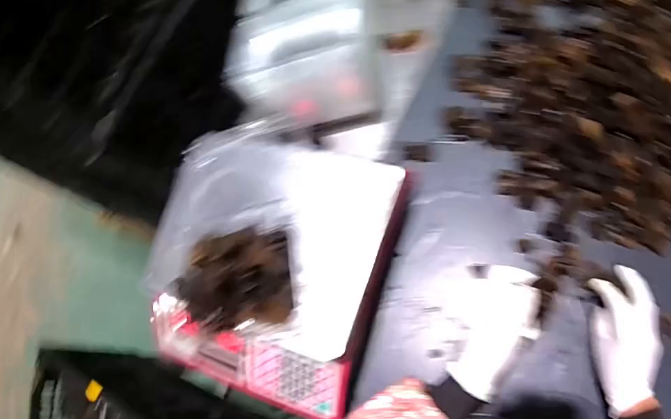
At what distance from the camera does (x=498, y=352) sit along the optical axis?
14.22 inches

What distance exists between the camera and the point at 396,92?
2.035ft

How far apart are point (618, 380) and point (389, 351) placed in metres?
0.275

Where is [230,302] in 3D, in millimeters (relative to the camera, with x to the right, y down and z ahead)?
(-113, 93, 433)

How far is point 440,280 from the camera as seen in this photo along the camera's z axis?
20.11 inches

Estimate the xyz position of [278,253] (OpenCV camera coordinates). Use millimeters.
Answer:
(-58, 43, 431)

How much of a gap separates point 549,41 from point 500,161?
0.696ft

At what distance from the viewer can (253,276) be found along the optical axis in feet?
1.400

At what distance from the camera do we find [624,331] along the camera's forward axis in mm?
363

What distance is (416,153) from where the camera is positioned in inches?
22.63

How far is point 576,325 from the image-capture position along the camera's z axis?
43.3 centimetres

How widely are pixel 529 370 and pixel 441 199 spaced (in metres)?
0.247

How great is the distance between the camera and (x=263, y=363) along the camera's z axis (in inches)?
19.30

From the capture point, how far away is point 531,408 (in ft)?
1.375

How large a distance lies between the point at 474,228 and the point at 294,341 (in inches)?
10.35

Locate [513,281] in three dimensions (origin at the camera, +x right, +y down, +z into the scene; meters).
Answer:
(0.179, 0.070, 0.398)
